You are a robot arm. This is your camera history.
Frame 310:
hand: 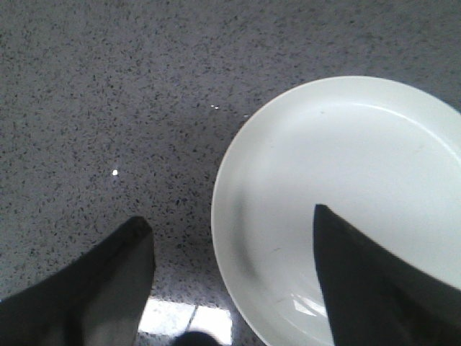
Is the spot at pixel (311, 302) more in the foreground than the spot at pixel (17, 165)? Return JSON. {"estimate": true}
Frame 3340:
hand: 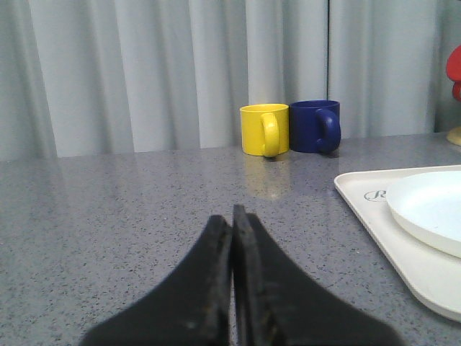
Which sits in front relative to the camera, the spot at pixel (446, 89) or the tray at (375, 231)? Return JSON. {"estimate": "tray at (375, 231)"}
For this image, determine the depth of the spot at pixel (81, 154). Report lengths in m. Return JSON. {"estimate_m": 0.735}
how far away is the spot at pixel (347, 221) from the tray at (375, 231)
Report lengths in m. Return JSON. {"estimate_m": 0.046}
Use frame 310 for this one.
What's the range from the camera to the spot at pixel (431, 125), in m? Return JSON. {"estimate_m": 0.236}
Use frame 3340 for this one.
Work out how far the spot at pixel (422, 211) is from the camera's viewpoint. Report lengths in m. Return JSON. {"estimate_m": 0.371}
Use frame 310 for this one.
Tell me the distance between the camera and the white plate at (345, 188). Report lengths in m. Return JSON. {"estimate_m": 0.237}
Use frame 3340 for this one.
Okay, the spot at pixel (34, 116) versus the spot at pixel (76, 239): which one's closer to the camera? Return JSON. {"estimate": "spot at pixel (76, 239)"}
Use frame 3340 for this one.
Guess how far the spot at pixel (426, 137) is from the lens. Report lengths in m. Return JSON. {"estimate_m": 0.659}
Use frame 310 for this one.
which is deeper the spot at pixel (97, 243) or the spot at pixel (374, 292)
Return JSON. {"estimate": "spot at pixel (97, 243)"}
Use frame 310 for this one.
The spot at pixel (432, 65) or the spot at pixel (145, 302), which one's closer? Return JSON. {"estimate": "spot at pixel (145, 302)"}
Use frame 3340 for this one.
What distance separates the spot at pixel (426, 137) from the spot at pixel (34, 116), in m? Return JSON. {"estimate_m": 0.770}
